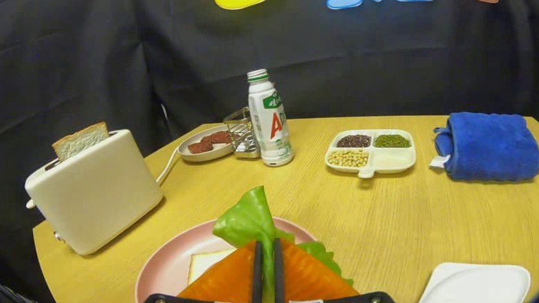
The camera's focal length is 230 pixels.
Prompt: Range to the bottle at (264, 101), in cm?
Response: Approx. 39 cm.

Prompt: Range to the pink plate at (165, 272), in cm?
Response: Approx. 21 cm.

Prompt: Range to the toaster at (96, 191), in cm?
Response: Approx. 27 cm.

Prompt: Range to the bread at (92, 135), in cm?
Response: Approx. 29 cm.

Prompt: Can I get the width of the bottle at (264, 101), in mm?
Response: Approx. 61 mm.

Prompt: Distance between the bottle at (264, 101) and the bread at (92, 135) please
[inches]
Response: Approx. 12 in.

